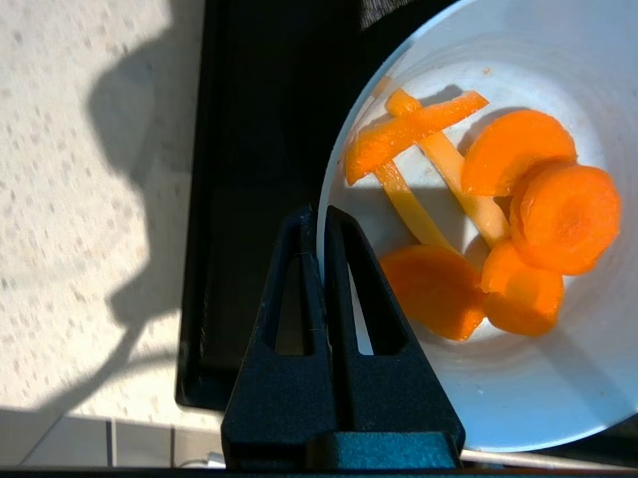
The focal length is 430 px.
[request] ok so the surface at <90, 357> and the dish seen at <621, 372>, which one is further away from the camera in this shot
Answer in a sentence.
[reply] The surface at <90, 357> sits farther back.
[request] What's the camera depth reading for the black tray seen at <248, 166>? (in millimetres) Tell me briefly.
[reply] Looks like 152 mm.
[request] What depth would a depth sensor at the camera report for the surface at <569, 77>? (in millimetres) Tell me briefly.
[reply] 143 mm from the camera.
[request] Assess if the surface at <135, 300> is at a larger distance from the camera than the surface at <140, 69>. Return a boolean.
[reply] True
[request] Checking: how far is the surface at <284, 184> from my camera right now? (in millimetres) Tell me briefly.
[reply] Estimated at 155 mm.
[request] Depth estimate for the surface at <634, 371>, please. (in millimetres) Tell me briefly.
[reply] Depth: 146 mm.
